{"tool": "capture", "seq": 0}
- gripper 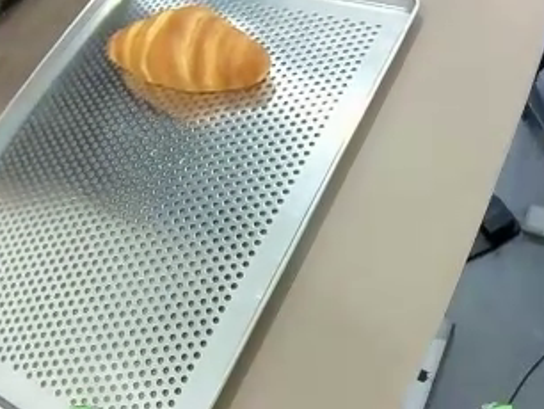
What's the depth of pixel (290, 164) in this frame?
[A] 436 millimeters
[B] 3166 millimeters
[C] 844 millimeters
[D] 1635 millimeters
[A] 436 millimeters
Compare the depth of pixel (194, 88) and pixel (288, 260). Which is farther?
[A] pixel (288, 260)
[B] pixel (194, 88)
[B] pixel (194, 88)
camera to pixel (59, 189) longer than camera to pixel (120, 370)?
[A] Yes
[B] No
[A] Yes
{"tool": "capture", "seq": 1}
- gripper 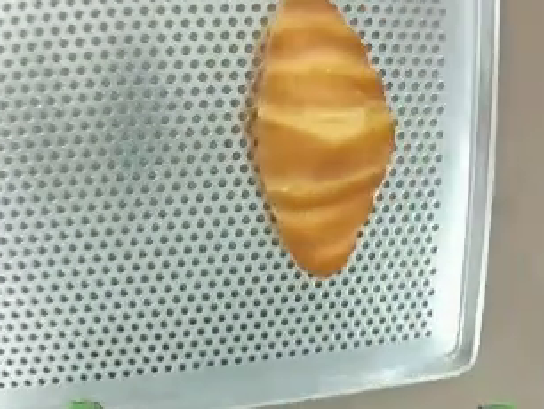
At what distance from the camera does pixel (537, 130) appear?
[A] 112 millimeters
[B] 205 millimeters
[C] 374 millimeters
[C] 374 millimeters
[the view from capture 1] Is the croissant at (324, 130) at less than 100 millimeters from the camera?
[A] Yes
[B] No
[B] No
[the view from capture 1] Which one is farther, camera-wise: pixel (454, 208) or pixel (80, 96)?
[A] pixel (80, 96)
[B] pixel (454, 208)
[B] pixel (454, 208)
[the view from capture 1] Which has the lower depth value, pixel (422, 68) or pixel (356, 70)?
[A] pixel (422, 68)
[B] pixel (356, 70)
[B] pixel (356, 70)
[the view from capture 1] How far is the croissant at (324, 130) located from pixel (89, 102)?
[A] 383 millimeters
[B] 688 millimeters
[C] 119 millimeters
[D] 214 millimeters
[C] 119 millimeters
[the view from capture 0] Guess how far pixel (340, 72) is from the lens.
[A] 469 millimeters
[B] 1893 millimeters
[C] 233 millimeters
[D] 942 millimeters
[A] 469 millimeters
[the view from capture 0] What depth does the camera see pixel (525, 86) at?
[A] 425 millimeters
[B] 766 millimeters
[A] 425 millimeters
